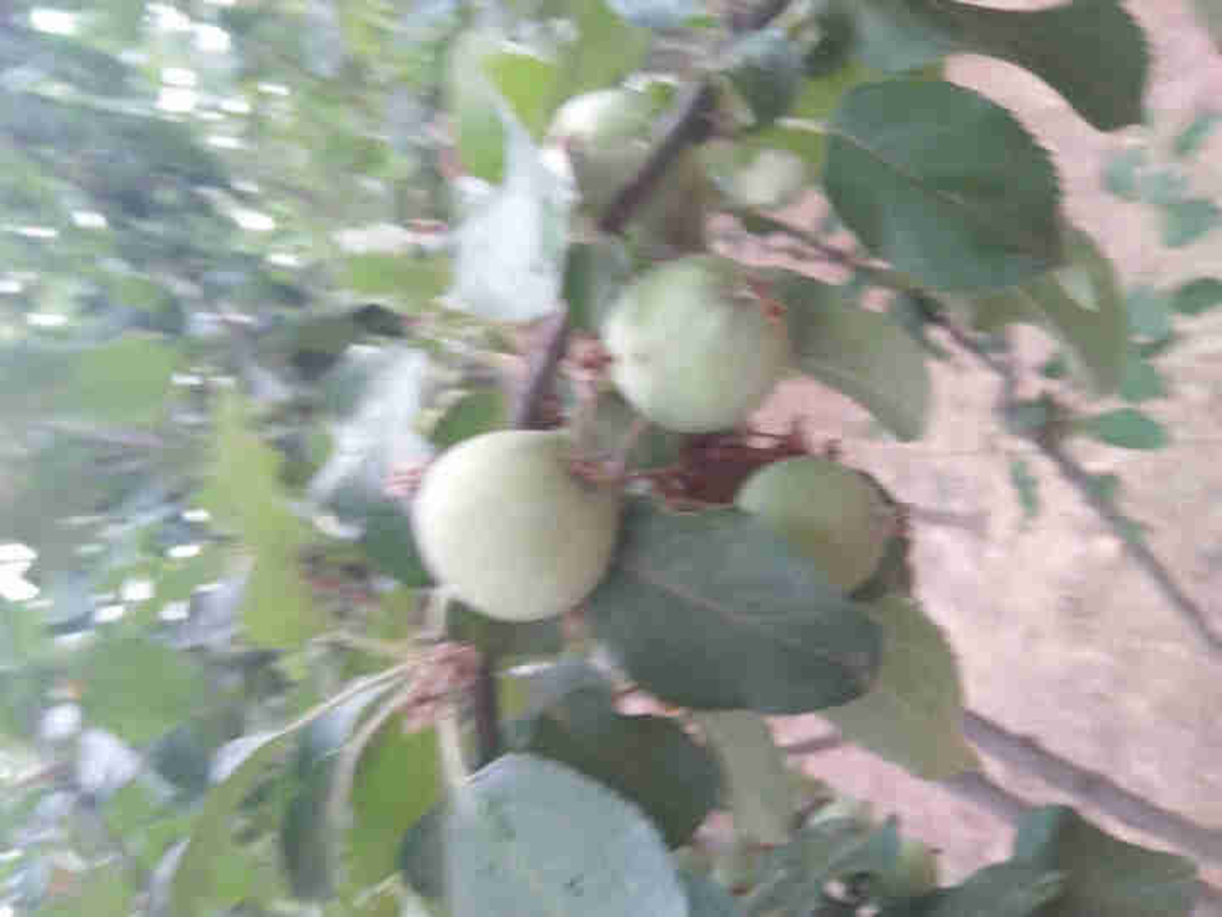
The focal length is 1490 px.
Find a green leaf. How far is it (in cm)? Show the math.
Location: (727, 617)
Opposite edges: (611, 569), (873, 675)
Span in pixels = sqrt((873 - 611)**2 + (675 - 569)**2) = 283 px
Physical span ~ 5.6 cm
Distance from the camera = focal length * physical span / span in pixels = 1490 * 5.6 / 283 = 29.5 cm
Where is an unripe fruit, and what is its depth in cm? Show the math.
Location: (515, 525)
Opposite edges: (423, 479), (605, 571)
Span in pixels = sqrt((605 - 423)**2 + (571 - 479)**2) = 204 px
Physical span ~ 4.0 cm
Distance from the camera = focal length * physical span / span in pixels = 1490 * 4.0 / 204 = 29.2 cm
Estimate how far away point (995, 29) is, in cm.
29.3
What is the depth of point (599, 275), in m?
0.302
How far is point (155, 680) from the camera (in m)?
0.411
